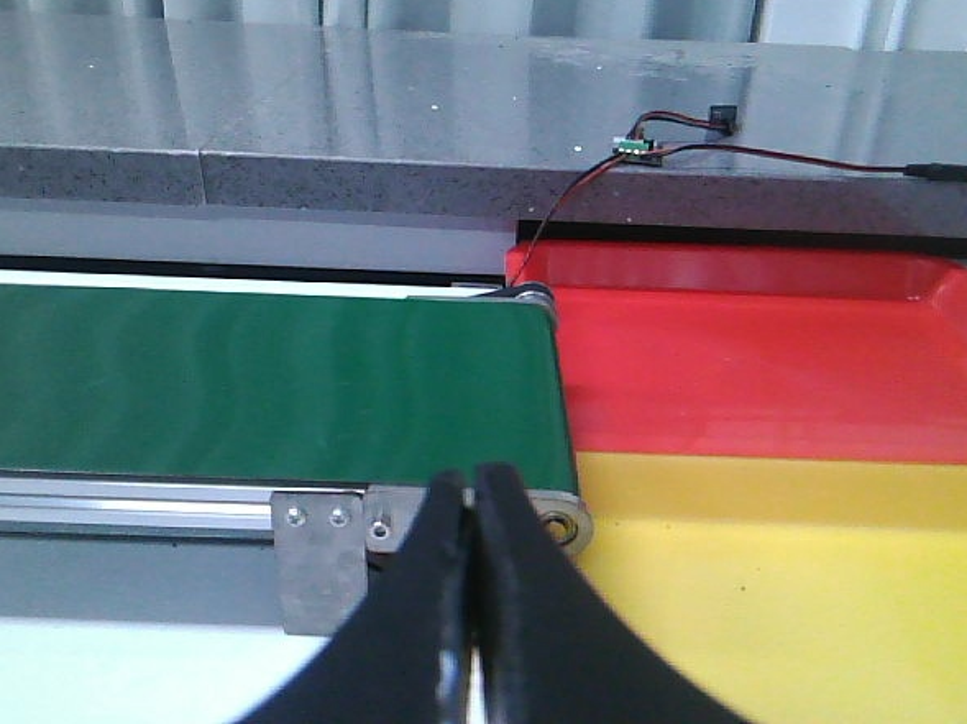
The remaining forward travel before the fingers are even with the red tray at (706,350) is 39 centimeters.
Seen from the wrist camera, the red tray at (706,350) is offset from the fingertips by 15 centimeters to the right.
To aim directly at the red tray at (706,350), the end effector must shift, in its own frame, down.
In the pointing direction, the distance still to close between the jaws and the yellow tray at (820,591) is 18 centimeters.
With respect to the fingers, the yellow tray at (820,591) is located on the right.
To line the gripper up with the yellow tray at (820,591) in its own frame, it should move 14 centimeters to the right and 16 centimeters down.
